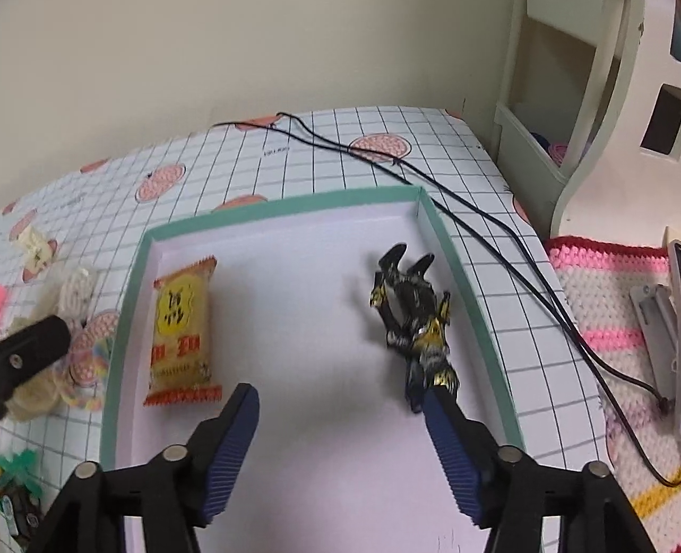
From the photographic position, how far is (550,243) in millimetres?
243

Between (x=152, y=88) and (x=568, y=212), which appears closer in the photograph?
(x=568, y=212)

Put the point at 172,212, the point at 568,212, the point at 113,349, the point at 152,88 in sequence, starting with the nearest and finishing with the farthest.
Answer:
the point at 113,349
the point at 568,212
the point at 172,212
the point at 152,88

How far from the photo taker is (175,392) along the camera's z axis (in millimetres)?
169

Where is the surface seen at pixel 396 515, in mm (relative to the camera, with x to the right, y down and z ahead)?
(30, 124, 135)

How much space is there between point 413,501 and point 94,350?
0.722 feet

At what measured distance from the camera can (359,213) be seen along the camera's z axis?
260mm

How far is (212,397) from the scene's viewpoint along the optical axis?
0.555ft

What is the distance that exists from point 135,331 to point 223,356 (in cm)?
7.3

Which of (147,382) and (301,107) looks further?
(301,107)

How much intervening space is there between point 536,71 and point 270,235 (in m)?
0.48

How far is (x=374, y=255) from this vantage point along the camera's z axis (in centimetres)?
24.2

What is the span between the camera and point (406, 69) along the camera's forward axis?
1.313 feet

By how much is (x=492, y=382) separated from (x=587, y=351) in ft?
0.29

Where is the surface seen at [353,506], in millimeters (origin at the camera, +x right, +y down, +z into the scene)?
(7, 120, 140)

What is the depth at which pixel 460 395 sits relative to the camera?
175 mm

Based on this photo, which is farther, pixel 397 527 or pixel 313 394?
pixel 313 394

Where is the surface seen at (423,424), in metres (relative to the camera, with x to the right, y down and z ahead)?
(0.047, 0.083, 0.166)

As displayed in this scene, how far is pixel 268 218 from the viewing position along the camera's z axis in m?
0.25

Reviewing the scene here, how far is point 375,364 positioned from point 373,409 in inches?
1.11

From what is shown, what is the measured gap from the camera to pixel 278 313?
0.22 metres

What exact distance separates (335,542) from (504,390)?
121mm

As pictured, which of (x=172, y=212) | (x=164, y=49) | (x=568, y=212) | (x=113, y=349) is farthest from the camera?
(x=164, y=49)
